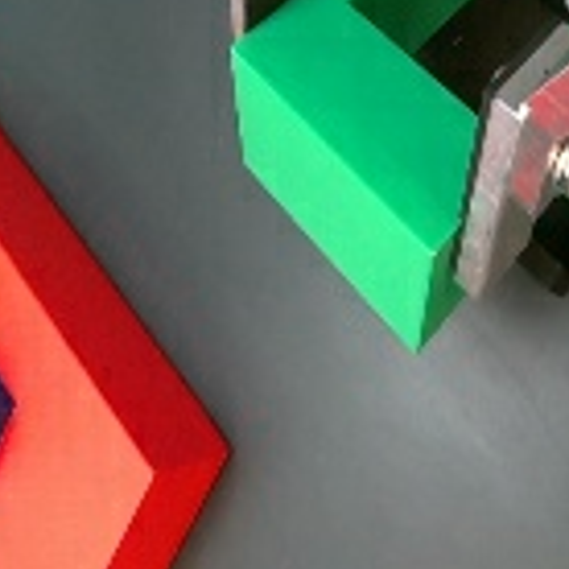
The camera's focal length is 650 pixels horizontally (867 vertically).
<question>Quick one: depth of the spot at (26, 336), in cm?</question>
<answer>26 cm.</answer>
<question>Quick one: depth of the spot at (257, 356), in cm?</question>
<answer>27 cm.</answer>
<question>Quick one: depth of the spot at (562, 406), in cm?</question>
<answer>22 cm.</answer>
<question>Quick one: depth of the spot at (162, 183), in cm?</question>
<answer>30 cm.</answer>
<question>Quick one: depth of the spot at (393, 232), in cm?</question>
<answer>15 cm.</answer>
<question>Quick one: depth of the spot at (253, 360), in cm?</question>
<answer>27 cm.</answer>
